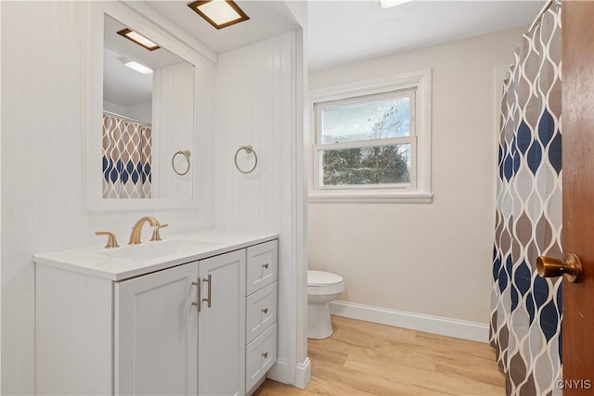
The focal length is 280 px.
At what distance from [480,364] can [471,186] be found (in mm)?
1247

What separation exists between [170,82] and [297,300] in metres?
1.50

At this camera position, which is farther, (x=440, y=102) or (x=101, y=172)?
(x=440, y=102)

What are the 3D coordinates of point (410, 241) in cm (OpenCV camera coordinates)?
(96, 37, 241)

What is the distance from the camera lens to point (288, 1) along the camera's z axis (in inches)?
58.6

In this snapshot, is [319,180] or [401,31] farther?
[319,180]

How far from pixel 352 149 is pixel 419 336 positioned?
1688 millimetres

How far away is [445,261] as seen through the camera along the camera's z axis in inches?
90.7

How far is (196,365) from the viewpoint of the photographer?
3.74 ft

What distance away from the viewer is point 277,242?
1.72 meters

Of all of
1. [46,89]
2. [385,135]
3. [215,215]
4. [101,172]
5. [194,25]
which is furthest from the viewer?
[385,135]

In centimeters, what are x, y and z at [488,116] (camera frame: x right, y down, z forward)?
(145, -62, 215)

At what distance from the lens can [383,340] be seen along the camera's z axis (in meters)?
2.20

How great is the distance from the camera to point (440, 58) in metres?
2.31

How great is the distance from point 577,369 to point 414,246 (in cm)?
186

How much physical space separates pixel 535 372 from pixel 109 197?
2158mm

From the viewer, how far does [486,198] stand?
7.11 feet

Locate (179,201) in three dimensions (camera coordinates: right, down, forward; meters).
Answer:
(-0.71, 0.02, 1.73)

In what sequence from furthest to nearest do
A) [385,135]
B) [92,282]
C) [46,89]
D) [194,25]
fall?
[385,135]
[194,25]
[46,89]
[92,282]

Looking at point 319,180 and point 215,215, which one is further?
point 319,180

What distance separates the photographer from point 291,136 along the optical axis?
171 cm

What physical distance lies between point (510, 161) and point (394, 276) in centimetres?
124

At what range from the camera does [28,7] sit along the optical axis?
105 cm
